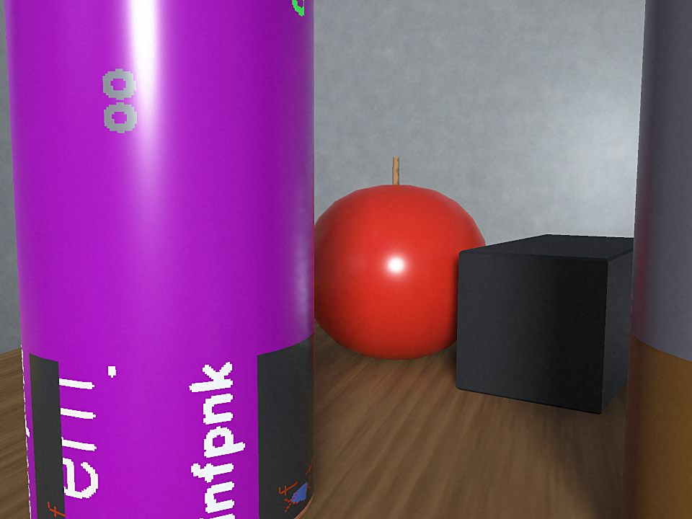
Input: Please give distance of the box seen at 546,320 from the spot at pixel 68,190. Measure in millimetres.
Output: about 139 mm
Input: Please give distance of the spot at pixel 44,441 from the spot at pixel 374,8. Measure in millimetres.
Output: about 3222 mm
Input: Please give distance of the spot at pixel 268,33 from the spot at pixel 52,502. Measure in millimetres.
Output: about 83 mm
